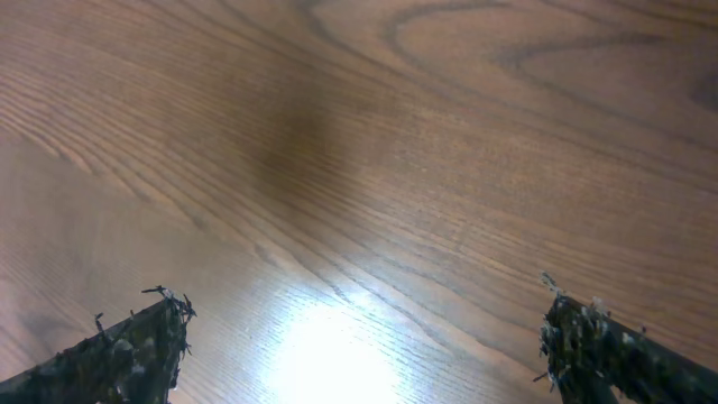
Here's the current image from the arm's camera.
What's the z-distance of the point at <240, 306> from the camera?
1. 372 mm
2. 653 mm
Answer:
1
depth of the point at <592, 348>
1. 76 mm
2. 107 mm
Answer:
1
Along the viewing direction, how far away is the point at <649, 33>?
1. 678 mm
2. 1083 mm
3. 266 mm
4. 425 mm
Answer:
3
